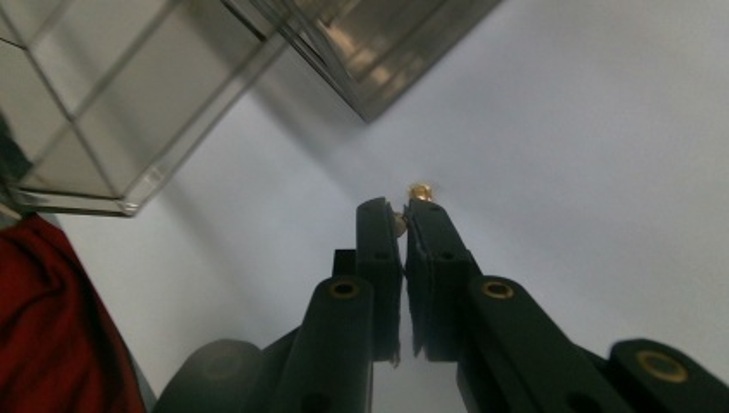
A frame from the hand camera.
nearer the camera, the point at (122, 179) or the point at (446, 262)	point at (446, 262)
nearer item, the point at (528, 234) vs the point at (122, 171)	point at (122, 171)
the point at (428, 128) / the point at (528, 234) distance (mm)	58
distance camera to the point at (428, 128) (mm)	156
Euclidean the point at (122, 171)–the point at (332, 131) (mm)	87
